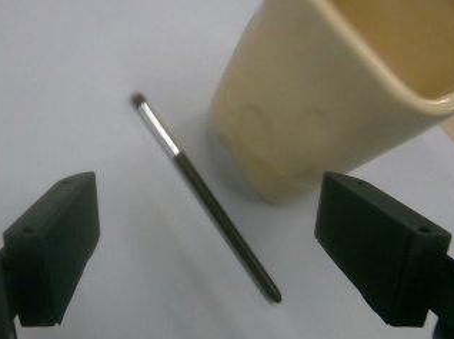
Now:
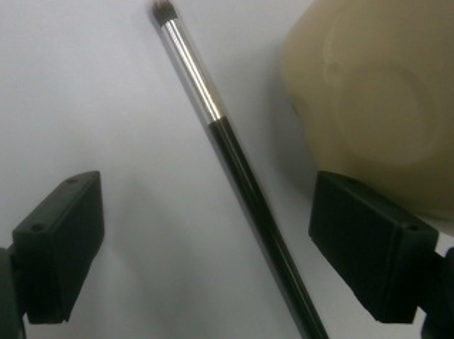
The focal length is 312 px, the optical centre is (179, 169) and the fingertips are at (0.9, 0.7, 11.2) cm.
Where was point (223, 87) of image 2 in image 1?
[178, 135]
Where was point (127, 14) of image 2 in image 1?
[114, 101]
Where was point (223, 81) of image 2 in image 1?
[178, 132]
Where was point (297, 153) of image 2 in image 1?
[231, 170]
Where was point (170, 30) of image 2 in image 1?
[143, 108]
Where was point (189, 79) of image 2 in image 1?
[157, 133]
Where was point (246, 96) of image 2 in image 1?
[193, 139]
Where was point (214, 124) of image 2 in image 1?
[176, 157]
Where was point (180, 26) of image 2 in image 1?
[150, 106]
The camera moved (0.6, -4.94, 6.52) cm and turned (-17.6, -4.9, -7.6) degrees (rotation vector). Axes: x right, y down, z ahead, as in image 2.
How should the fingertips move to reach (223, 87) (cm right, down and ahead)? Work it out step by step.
In image 1: (178, 135)
Lens distortion: small
Without the rotation = (178, 135) rotated by (17.6, 4.9, 7.6) degrees = (218, 33)
Parallax in y = 33 - 87 = -54 px
Pixels from centre = 33 - 169 = -136 px
Depth = (focal length * move down - pixels from centre * move ahead) / parallax = (312 * (-4.94) - (-136) * 6.52) / (-54) = (-1541.28 - (-886.72)) / (-54) = -654.56 / (-54) = 12.1 cm
Right of the camera = (x - centre x) * depth / focal length = (223 - 179) * 12.1 / 312 = 1.7 cm
Down from the camera = (y - centre y) * depth / focal length = (87 - 169) * 12.1 / 312 = -3.2 cm
From the fingertips = (right, down, depth) - fingertips = (1.7, -3.2, 12.1) - (0.9, 0.7, 11.2) = (0.8, -3.9, 0.9) cm
Would the fingertips close on that exact spot? no
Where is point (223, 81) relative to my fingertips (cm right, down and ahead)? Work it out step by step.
In image 1: (178, 132)
Lens distortion: small
Without the rotation = (178, 132) rotated by (17.6, 4.9, 7.6) degrees = (218, 30)
Parallax in y = 30 - 81 = -51 px
Pixels from centre = 30 - 169 = -139 px
Depth = (focal length * move down - pixels from centre * move ahead) / parallax = (312 * (-4.94) - (-139) * 6.52) / (-51) = (-1541.28 - (-906.28)) / (-51) = -635 / (-51) = 12.5 cm
Right of the camera = (x - centre x) * depth / focal length = (223 - 179) * 12.5 / 312 = 1.8 cm
Down from the camera = (y - centre y) * depth / focal length = (81 - 169) * 12.5 / 312 = -3.5 cm
From the fingertips = (right, down, depth) - fingertips = (1.8, -3.5, 12.5) - (0.9, 0.7, 11.2) = (0.9, -4.2, 1.3) cm
Would the fingertips close on that exact spot? no
